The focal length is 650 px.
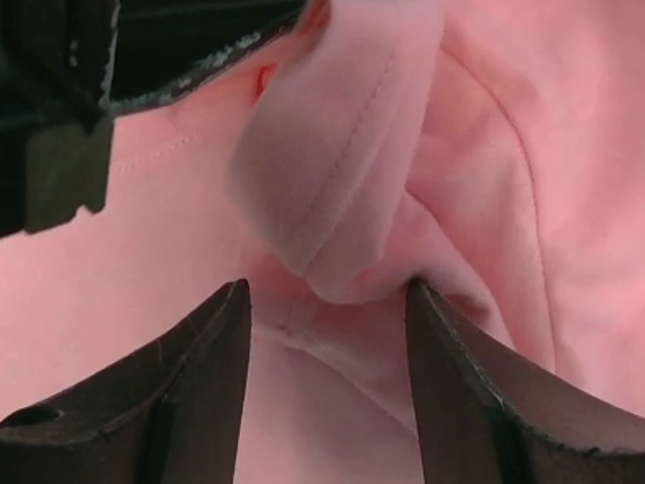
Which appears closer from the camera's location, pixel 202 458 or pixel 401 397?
pixel 202 458

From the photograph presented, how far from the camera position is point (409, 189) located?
155mm

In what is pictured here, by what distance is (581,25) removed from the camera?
146 mm

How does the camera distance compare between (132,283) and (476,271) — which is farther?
(132,283)

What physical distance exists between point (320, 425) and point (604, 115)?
0.341ft

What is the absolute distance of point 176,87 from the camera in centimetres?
7.7

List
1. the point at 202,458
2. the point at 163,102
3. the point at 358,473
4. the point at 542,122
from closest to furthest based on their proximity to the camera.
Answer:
the point at 163,102 → the point at 202,458 → the point at 542,122 → the point at 358,473

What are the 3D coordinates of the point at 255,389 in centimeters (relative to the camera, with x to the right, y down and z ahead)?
(-1.8, 3.9, 17.3)

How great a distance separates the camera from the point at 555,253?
15.1 centimetres

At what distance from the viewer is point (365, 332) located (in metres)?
0.16

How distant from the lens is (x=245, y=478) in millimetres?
176

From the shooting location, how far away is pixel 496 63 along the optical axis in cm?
15.0

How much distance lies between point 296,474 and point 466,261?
73 mm

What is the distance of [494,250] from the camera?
0.499 feet

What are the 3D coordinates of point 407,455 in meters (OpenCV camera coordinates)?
(0.022, 0.055, 0.167)

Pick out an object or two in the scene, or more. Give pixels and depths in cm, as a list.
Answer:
- salmon-pink t-shirt (352, 130): 11.8 cm

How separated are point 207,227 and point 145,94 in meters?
0.10
